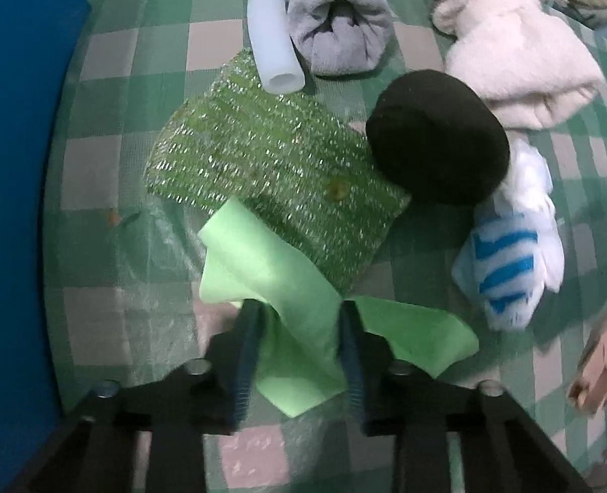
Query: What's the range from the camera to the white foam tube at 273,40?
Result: 119 mm.
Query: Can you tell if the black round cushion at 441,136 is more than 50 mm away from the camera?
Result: Yes.
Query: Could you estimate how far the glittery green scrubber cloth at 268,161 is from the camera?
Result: 122 mm.
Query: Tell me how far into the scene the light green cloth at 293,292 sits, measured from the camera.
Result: 105 mm.
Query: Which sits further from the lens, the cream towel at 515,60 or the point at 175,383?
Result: The cream towel at 515,60.
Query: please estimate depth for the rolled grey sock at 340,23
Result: 115 mm.
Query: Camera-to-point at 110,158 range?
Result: 116 mm.
